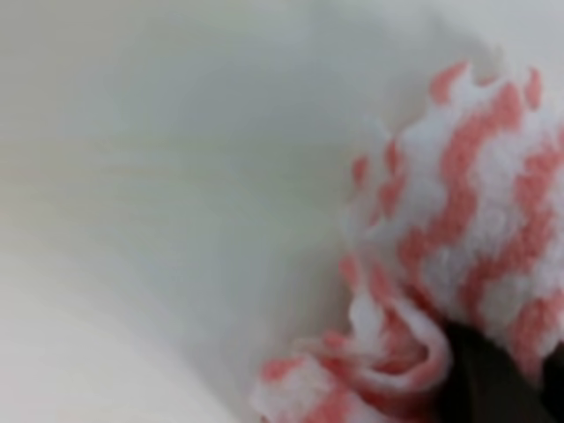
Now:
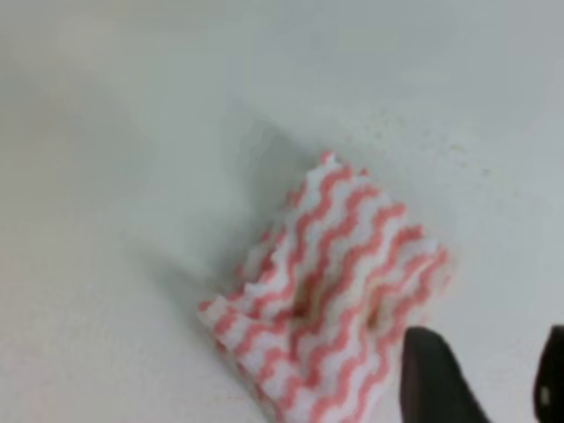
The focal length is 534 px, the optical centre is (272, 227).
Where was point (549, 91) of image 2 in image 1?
out of view
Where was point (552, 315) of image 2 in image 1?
out of view
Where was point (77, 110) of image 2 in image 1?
out of view
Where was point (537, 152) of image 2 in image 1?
out of view
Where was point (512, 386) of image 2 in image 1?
out of view
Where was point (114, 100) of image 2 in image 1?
out of view
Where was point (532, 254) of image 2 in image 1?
out of view
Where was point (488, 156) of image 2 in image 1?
out of view
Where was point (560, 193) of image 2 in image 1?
out of view
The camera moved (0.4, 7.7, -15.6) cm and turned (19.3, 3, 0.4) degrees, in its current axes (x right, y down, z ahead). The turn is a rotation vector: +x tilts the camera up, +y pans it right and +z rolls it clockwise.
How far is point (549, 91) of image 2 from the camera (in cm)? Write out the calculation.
Same point in image 1: out of view, so can't triangulate
Estimated depth ~ 30.1 cm
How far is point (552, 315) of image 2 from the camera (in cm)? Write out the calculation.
Same point in image 1: out of view, so can't triangulate
Estimated depth ~ 29.0 cm
